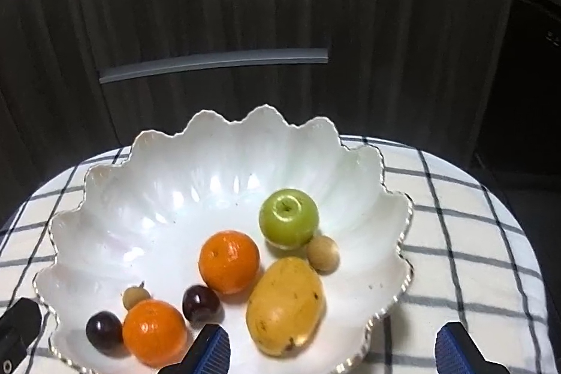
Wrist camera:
With the bowl at (144, 216) as the reference, the green apple lies to the right in the picture.
Looking at the image, the yellow fruit at (287, 303) is positioned relative to the green apple in this vertical direction: down.
Moving the bowl at (144, 216) over to the yellow fruit at (287, 303) requires a horizontal shift in the frame to the right.
the on-screen vertical direction for getting the bowl at (144, 216) to the yellow fruit at (287, 303) is down
